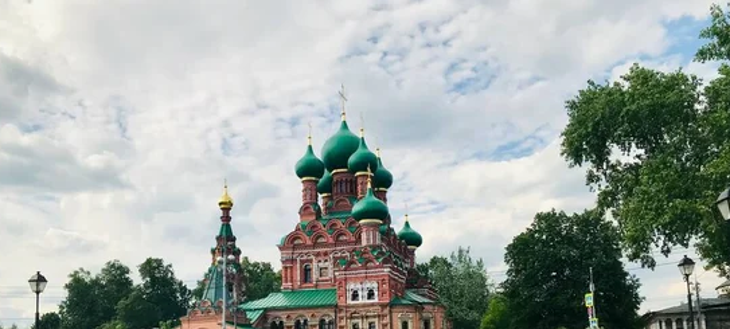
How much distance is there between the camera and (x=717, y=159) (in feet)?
78.9

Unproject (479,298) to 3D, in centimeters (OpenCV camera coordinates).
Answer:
(946, 1113, 6102)

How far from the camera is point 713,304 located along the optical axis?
51.4m

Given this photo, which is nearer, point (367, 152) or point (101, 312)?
point (367, 152)

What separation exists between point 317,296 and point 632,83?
3018 centimetres

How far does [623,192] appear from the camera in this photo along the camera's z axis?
28784 mm

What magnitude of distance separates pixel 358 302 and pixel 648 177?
86.8 ft

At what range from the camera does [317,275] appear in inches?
2133

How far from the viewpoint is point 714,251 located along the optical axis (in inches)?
979

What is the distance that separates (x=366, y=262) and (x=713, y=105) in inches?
1071

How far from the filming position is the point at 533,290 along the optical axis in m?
43.2

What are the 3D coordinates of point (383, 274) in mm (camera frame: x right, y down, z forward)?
(1224, 7174, 48033)

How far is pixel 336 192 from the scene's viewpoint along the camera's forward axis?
57.1 metres

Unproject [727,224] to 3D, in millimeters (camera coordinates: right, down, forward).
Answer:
(11709, 1952, 23714)

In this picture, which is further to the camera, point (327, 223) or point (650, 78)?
point (327, 223)

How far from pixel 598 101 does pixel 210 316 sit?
30.9 metres

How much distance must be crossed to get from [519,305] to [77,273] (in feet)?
171

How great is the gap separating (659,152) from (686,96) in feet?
7.32

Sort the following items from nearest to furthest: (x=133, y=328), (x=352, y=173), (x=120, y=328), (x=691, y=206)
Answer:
(x=691, y=206) → (x=120, y=328) → (x=352, y=173) → (x=133, y=328)

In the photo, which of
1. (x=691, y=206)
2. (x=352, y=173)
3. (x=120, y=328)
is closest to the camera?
(x=691, y=206)

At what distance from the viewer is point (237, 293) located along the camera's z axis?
53497mm

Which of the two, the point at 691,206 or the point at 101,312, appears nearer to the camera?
the point at 691,206

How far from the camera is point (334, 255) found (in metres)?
52.8
